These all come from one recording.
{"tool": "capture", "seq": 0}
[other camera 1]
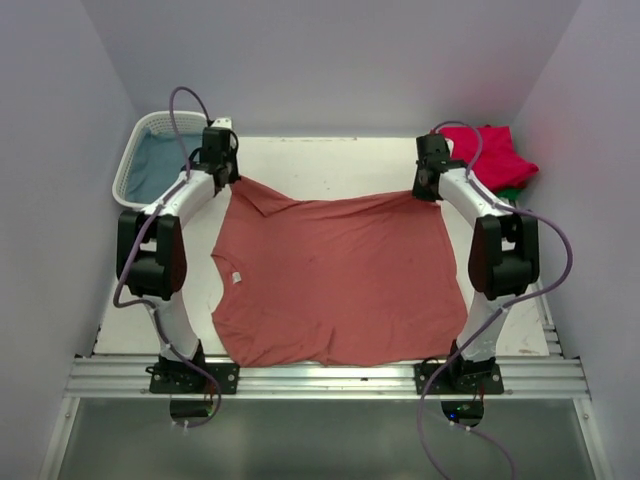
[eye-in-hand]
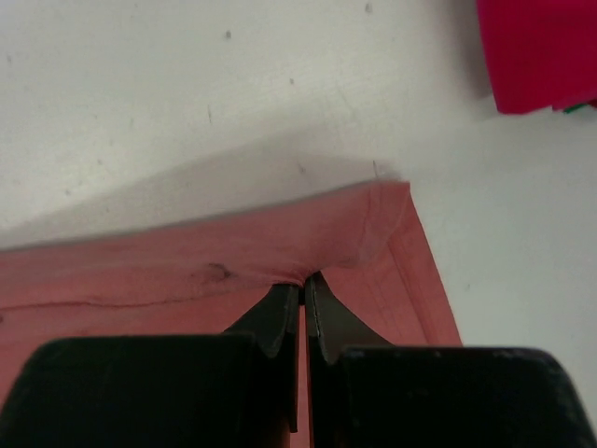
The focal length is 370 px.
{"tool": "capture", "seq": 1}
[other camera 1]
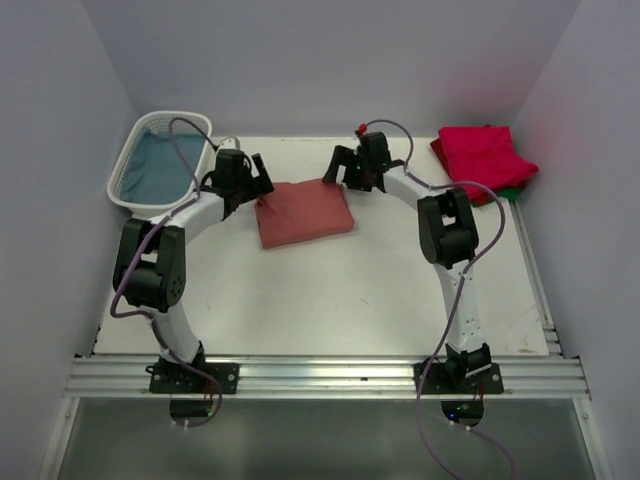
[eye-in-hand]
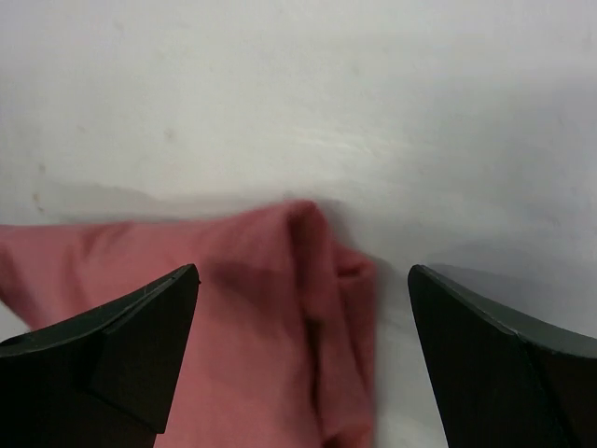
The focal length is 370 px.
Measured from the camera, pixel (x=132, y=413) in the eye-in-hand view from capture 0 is 3 cm away.
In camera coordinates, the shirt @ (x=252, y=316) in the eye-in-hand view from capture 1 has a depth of 15 cm.
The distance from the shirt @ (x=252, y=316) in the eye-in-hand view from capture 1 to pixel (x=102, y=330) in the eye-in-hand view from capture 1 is 7 cm.
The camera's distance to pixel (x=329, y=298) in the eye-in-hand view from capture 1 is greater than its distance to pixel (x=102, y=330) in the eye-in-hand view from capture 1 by 7 cm.
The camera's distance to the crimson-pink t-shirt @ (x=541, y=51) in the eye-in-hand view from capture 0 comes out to 16 cm.
